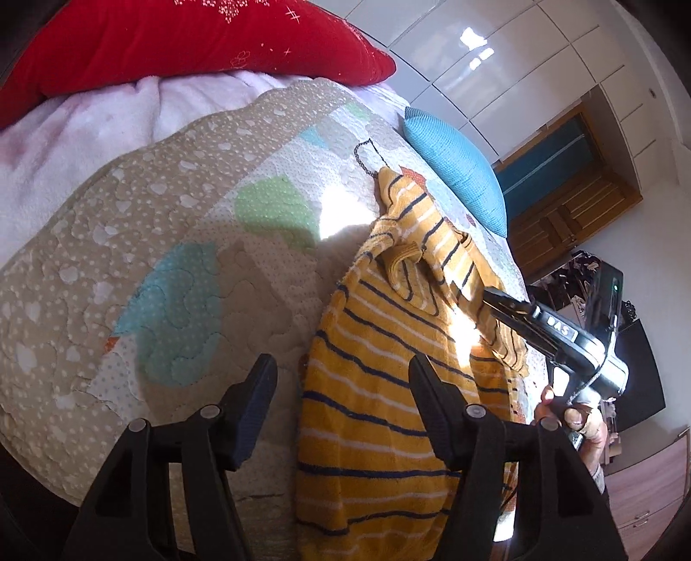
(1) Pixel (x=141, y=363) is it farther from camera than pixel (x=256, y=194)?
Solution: No
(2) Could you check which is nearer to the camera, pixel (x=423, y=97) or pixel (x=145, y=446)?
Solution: pixel (x=145, y=446)
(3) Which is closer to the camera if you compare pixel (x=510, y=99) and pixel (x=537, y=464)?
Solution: pixel (x=537, y=464)
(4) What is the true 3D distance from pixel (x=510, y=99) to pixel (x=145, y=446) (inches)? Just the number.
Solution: 96.7
